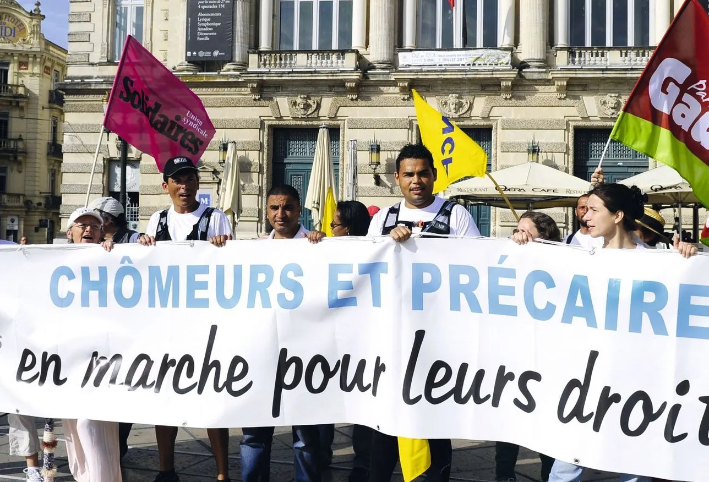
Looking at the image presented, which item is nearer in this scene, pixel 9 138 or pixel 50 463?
pixel 50 463

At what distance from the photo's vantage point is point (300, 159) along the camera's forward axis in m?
25.4

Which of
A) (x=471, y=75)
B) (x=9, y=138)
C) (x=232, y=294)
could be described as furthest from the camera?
(x=9, y=138)

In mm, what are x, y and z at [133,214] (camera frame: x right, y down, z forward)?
(-7160, -866, 26989)

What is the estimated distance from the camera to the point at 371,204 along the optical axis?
24.1 meters

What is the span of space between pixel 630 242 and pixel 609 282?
40cm

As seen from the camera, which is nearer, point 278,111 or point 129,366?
point 129,366

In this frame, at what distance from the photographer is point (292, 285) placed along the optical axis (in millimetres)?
5005

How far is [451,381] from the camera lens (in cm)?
461

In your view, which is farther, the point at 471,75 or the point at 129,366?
the point at 471,75

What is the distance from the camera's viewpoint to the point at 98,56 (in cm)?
2645

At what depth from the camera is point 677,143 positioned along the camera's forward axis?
553 cm

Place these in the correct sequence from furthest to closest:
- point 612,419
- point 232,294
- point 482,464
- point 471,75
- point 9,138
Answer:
point 9,138, point 471,75, point 482,464, point 232,294, point 612,419

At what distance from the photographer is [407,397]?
15.2ft

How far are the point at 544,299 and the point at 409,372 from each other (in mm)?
851

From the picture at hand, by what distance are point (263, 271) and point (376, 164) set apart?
19.2 meters

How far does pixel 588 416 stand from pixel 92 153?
2406cm

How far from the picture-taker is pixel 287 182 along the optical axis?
84.5ft

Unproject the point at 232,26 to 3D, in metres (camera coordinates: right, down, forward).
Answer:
(-3.67, -6.43, 24.89)

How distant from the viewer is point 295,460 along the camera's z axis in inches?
225

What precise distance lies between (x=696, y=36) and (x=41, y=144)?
5663cm

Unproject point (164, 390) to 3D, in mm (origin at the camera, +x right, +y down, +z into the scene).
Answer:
(-1184, 931, 5182)

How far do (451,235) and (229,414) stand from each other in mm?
1709
